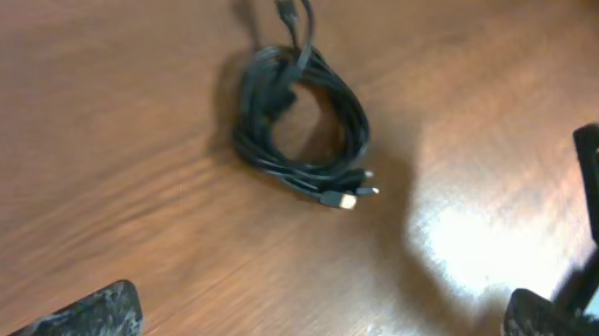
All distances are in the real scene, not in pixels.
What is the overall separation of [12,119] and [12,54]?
0.050 metres

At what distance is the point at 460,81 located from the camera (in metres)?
0.445

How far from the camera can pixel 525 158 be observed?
450 millimetres

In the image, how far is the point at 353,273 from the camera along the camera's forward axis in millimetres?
333

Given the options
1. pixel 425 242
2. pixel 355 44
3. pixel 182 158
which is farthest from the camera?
pixel 355 44

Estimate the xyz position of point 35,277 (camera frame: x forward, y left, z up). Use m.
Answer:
(0.259, 0.170, -0.071)

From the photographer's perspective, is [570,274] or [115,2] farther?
[570,274]

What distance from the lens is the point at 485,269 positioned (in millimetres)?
384

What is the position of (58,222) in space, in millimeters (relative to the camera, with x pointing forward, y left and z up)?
(272, 163, -37)

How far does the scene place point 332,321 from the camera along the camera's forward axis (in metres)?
0.315

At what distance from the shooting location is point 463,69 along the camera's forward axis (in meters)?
0.452

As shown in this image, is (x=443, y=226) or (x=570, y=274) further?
(x=570, y=274)

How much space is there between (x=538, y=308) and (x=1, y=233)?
0.994 feet

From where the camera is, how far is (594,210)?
22.9 centimetres

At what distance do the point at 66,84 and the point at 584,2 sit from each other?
75.2cm

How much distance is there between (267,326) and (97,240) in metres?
0.138

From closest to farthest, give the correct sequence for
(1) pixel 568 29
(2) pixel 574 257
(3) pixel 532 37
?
(2) pixel 574 257, (3) pixel 532 37, (1) pixel 568 29

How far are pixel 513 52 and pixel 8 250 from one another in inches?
22.60

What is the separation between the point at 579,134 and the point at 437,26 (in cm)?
28.0

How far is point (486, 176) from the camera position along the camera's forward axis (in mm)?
419

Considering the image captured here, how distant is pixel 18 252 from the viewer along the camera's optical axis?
0.853 ft

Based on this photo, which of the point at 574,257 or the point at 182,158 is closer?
the point at 182,158

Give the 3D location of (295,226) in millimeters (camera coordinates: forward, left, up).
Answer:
(327, 2, -50)
